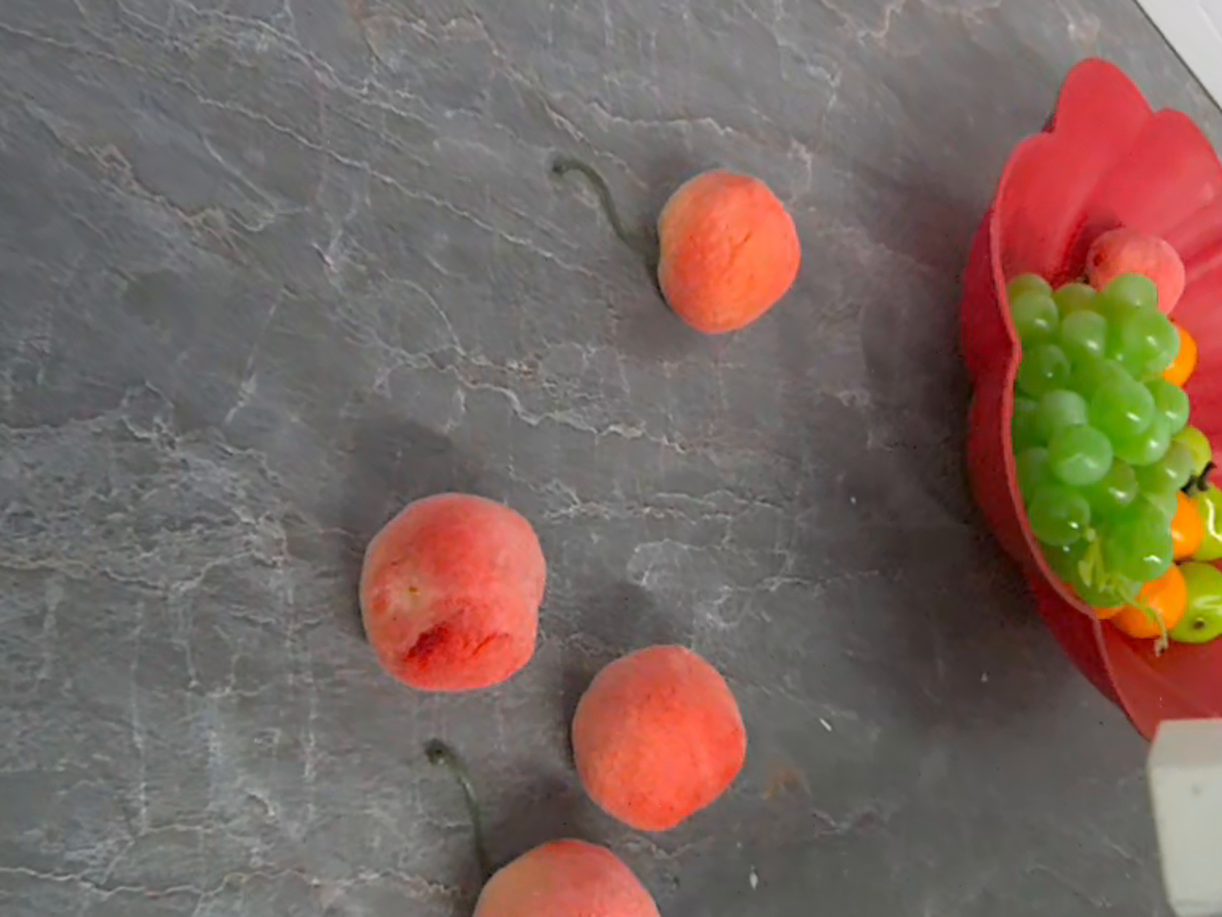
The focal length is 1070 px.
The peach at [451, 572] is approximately 3.9 cm in width.
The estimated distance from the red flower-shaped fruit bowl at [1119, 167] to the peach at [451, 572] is 36.6 cm.
